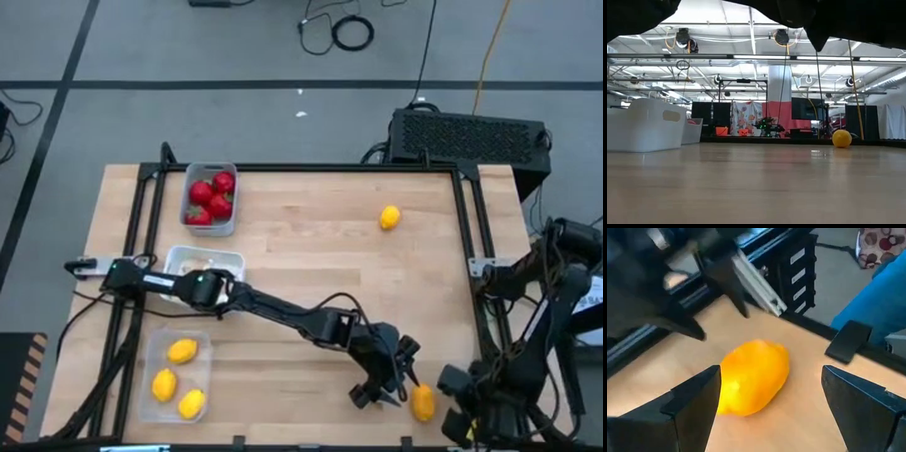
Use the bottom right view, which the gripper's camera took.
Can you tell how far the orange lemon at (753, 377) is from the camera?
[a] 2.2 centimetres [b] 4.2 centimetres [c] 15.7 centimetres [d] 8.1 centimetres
c
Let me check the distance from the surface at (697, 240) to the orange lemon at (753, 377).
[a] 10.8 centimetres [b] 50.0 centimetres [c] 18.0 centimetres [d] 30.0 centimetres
a
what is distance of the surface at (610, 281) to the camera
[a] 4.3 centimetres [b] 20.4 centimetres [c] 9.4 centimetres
c
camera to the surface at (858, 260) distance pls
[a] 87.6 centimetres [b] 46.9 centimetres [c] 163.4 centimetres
c
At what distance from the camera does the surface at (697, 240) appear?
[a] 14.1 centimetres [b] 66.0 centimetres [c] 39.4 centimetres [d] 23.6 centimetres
a
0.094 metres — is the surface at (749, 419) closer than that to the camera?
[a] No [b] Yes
a
